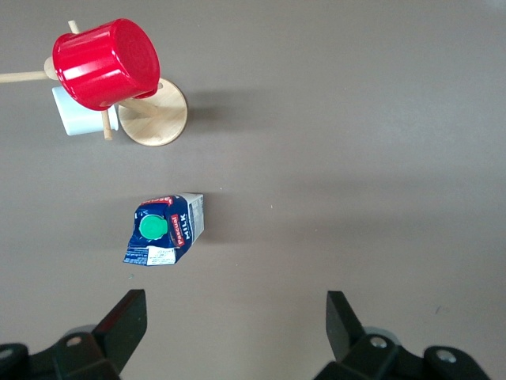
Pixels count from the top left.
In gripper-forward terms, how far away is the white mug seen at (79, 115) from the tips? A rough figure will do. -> Moving straight along its axis, the tool tip reaches the level of the white mug seen at (79, 115) after 26 centimetres.
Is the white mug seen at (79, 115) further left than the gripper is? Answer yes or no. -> yes
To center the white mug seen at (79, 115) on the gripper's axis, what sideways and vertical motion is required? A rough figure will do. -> The in-plane displacement from the gripper axis to the white mug seen at (79, 115) amounts to 23 centimetres to the left and 15 centimetres up.
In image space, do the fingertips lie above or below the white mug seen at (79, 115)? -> In the frame, the fingertips are below the white mug seen at (79, 115).
